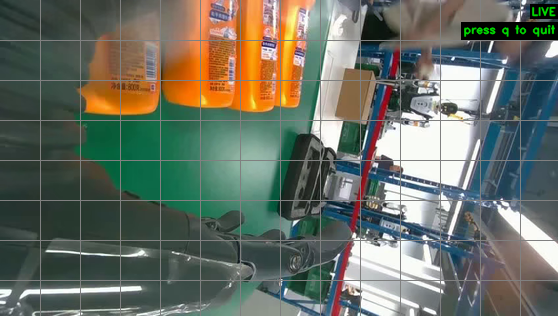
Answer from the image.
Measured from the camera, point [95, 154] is 271 mm away.
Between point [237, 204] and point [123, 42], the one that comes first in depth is point [123, 42].
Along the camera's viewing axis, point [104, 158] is 281 mm out.
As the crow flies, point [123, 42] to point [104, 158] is 129 mm.
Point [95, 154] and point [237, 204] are 326 mm apart.
